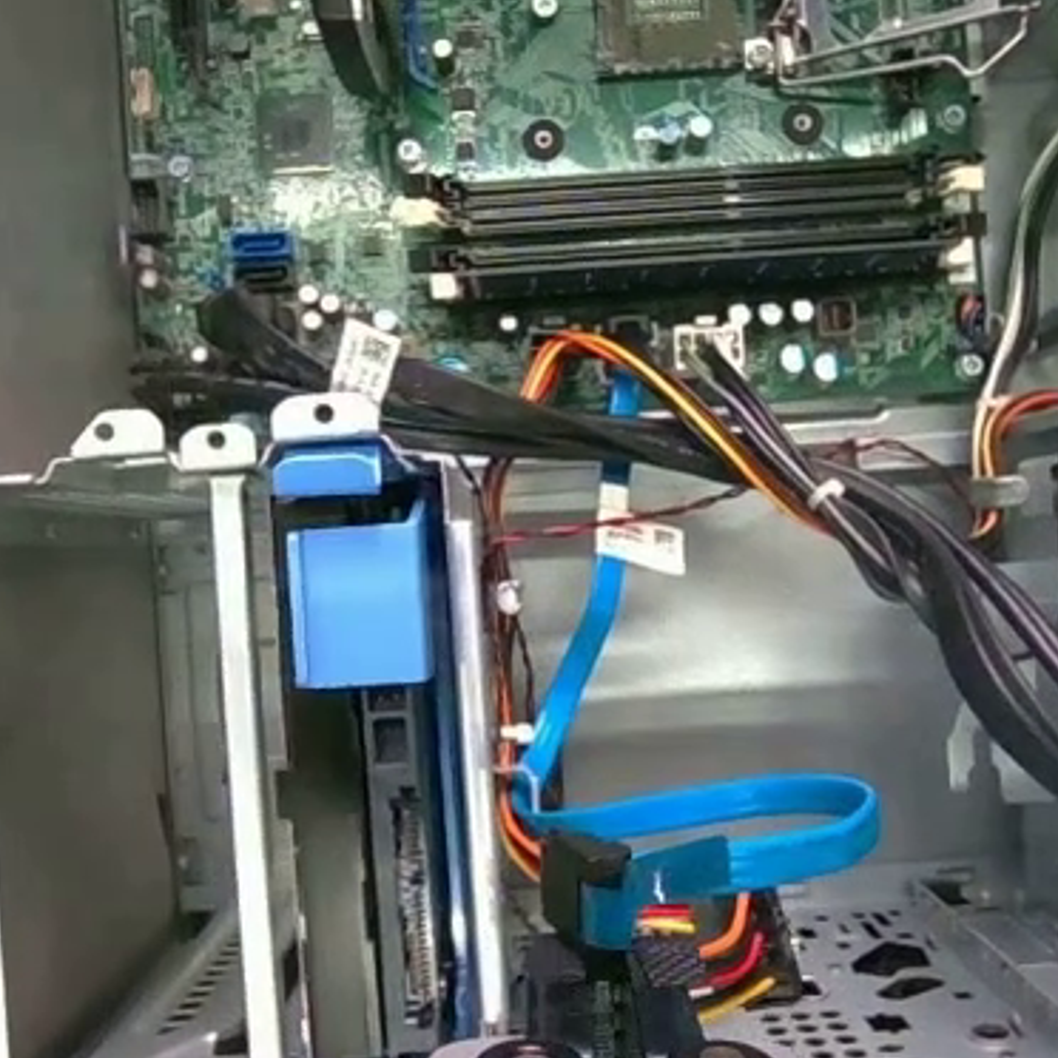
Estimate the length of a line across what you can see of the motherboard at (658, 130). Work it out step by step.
Actual span ≈ 24.7 cm
Edges: (129, 130), (974, 130)
Span in pixels = 974 − 129 = 845 px
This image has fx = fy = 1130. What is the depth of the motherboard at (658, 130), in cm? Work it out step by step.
Distance = focal length × actual span ÷ span in pixels = 1130 × 24.7 ÷ 845 = 33.0 cm
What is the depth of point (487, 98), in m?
0.328
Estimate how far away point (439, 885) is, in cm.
19.5
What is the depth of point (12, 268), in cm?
23.2
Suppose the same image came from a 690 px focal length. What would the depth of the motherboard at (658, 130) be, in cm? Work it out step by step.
Distance = focal length × actual span ÷ span in pixels = 690 × 24.7 ÷ 845 = 20.2 cm
